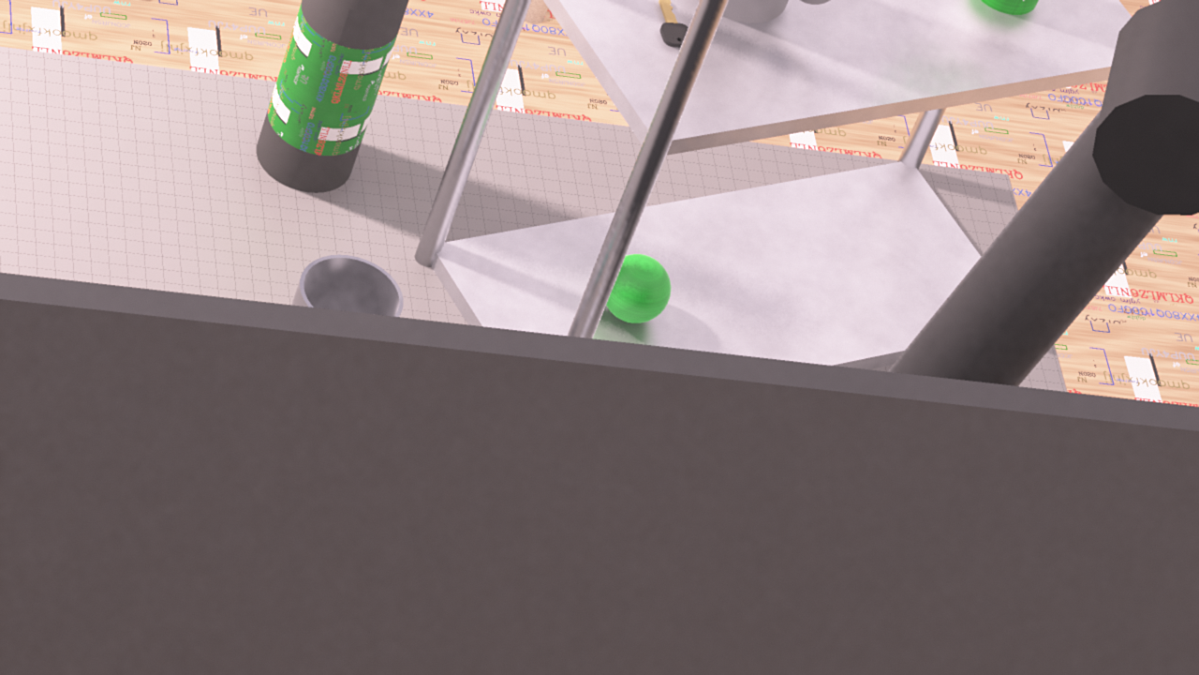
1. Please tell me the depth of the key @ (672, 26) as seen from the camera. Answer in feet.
Roughly 10.1 feet from the viewpoint.
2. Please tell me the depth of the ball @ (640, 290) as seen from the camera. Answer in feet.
Roughly 10.7 feet from the viewpoint.
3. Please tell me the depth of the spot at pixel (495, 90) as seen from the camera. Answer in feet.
Roughly 10.4 feet from the viewpoint.
